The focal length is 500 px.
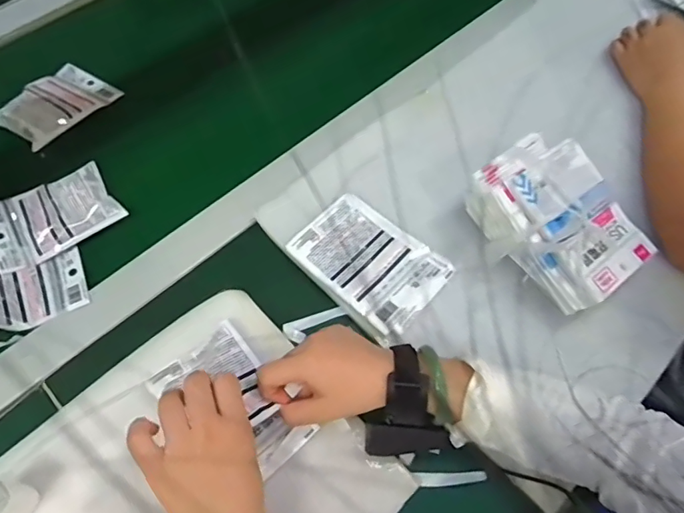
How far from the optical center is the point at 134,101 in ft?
2.514

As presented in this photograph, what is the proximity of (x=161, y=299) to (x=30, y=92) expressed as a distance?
0.322 m

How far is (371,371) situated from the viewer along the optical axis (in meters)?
0.426

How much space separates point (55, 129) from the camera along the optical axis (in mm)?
599

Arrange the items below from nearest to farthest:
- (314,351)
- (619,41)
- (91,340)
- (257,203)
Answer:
(314,351) → (91,340) → (257,203) → (619,41)

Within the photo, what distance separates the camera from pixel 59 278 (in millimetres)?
530

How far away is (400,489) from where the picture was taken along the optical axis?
1.444 feet

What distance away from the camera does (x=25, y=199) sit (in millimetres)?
564

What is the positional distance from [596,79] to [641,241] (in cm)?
24.3

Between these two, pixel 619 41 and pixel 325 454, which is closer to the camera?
pixel 325 454

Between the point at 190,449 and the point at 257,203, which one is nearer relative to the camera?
the point at 190,449

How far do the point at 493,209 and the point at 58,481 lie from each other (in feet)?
1.539

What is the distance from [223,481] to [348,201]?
1.034 feet

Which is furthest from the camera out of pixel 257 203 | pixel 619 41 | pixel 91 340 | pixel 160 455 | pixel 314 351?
pixel 619 41

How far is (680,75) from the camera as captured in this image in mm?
617

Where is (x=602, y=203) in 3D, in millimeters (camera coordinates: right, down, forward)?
(256, -52, 503)

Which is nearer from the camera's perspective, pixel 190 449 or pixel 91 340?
pixel 190 449

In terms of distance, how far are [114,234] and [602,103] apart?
0.702 meters

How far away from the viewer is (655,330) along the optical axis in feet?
1.699

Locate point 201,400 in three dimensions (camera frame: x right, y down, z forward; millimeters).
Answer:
(-109, 112, 384)

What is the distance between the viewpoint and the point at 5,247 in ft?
1.727

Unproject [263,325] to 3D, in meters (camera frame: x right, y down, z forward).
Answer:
(-0.078, 0.069, 0.496)

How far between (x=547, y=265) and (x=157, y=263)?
406mm
